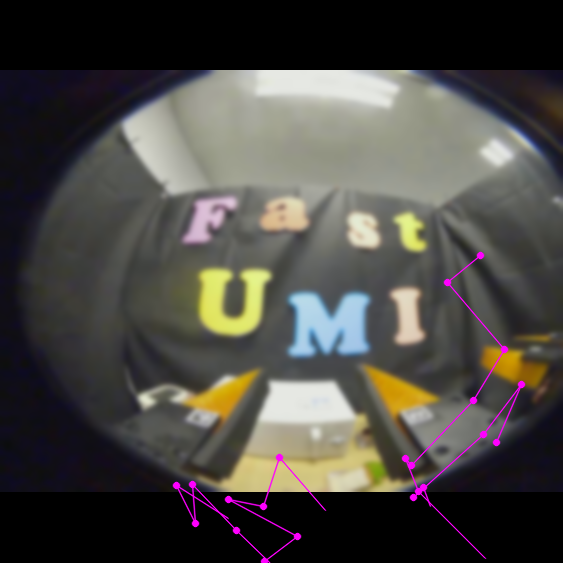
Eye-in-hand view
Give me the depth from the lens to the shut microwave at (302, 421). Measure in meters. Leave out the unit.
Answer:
0.337
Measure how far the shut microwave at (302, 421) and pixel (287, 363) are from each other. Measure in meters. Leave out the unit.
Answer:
0.404
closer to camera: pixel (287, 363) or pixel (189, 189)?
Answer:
pixel (287, 363)
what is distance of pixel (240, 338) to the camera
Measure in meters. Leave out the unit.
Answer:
0.777
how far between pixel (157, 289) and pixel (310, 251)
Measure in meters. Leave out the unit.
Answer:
0.830
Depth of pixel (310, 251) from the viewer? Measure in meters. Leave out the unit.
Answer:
0.893
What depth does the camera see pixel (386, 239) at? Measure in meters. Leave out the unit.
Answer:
0.890
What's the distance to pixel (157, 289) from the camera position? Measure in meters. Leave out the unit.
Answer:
0.837
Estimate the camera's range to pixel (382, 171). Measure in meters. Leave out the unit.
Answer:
1.744
